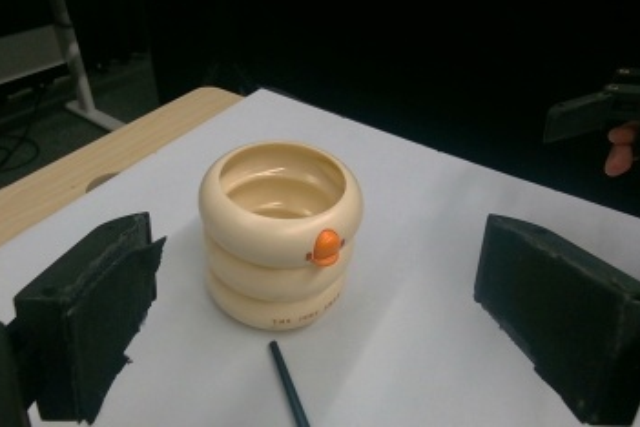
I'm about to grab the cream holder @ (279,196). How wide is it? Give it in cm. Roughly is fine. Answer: Somewhere near 9 centimeters.
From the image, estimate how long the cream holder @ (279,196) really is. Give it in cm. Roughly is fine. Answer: I'd put the cream holder @ (279,196) at 12 centimeters.
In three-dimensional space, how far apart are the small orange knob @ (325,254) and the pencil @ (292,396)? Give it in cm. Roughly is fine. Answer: Close to 9 centimeters.
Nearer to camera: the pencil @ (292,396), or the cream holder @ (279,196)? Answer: The pencil.
